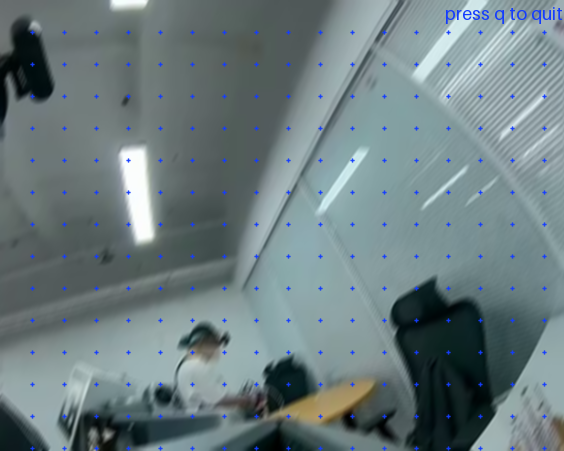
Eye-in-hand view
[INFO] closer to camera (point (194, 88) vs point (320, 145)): point (320, 145)
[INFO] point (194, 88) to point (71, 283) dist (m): 3.33
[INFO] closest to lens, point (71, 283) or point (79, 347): point (79, 347)
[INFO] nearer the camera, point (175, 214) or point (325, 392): point (325, 392)
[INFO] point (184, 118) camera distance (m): 2.75
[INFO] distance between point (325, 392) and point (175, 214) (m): 3.15
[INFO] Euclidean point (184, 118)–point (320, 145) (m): 1.67
